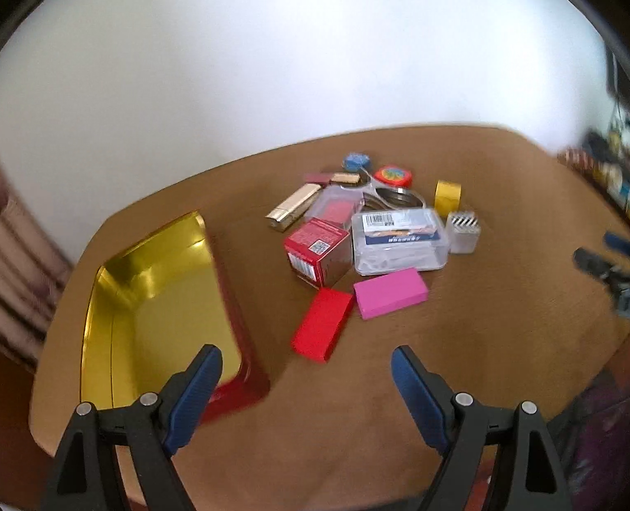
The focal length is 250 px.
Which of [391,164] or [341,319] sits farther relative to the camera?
[391,164]

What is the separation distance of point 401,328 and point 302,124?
443mm

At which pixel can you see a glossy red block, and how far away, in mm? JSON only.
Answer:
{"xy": [322, 329], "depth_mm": 186}

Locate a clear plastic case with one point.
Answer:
(400, 247)

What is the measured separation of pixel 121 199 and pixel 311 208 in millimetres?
528

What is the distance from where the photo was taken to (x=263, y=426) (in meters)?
0.142

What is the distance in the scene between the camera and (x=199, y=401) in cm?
7.3

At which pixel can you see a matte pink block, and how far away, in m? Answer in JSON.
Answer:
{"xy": [390, 292], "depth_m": 0.202}

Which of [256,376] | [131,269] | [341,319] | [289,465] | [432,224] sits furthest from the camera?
[131,269]

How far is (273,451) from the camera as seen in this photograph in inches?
5.01

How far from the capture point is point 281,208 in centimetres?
30.1

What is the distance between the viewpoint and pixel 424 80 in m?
0.416

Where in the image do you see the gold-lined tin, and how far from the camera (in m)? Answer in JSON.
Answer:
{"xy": [154, 292], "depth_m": 0.268}

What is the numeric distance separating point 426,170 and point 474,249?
0.158 meters

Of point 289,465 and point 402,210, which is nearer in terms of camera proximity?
point 289,465

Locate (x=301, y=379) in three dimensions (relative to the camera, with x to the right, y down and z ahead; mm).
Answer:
(-10, 88, 166)

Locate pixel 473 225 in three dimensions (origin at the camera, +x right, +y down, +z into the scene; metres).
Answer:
(0.160, -0.033, 0.218)

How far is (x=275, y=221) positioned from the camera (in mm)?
287

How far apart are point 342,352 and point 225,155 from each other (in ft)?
1.548

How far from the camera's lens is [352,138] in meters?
0.442

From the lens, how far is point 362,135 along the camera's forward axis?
0.450 meters
